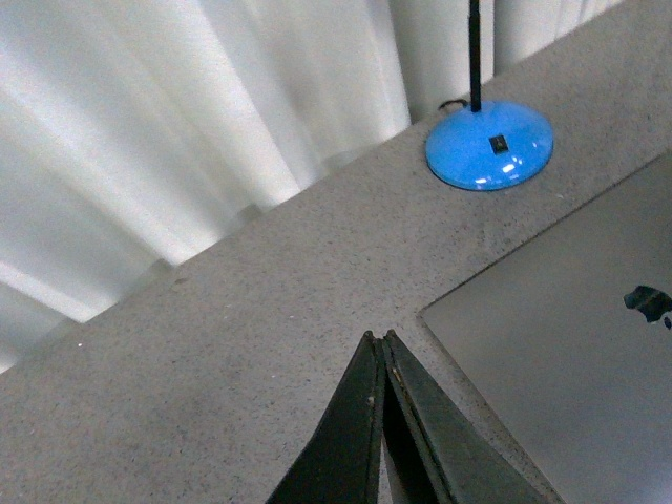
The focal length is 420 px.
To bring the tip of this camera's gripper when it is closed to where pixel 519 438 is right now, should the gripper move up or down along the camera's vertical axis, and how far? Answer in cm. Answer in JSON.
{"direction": "down", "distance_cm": 10.9}

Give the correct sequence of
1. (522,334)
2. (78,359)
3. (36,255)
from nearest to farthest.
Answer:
(522,334) < (36,255) < (78,359)

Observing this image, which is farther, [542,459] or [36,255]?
[36,255]

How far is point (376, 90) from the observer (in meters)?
0.484

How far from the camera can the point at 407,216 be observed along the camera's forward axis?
45.6 centimetres

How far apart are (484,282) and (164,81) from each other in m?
0.347

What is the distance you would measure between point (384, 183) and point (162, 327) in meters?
0.304

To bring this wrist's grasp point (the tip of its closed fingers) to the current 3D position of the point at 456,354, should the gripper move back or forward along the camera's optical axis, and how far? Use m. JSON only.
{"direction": "forward", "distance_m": 0.244}

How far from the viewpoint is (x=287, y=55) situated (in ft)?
1.413

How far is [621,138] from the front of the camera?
431mm

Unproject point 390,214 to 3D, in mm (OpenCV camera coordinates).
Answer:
(60, -48, 464)

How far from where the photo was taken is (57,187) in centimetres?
40.4

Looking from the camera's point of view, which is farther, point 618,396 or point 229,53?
point 229,53

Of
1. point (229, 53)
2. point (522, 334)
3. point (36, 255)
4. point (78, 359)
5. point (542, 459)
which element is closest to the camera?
point (542, 459)

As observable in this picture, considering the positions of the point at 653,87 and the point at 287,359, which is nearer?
the point at 287,359

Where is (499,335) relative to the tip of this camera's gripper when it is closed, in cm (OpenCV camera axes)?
(12.6, 4.2, 24.4)

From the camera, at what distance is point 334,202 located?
0.502m

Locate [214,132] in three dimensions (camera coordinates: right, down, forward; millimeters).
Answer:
(-127, -131, 437)

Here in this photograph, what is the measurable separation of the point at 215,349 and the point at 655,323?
0.388 metres

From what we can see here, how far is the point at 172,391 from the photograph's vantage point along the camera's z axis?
418mm

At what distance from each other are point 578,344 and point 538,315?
37 mm

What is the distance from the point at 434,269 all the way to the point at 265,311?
17.9cm

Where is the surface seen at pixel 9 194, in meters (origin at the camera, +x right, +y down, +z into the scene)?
(-0.307, -0.060, 0.391)

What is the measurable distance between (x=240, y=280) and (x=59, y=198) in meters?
0.198

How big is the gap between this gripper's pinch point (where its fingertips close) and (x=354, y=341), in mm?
293

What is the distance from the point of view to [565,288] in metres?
0.354

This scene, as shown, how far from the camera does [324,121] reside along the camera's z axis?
1.731 ft
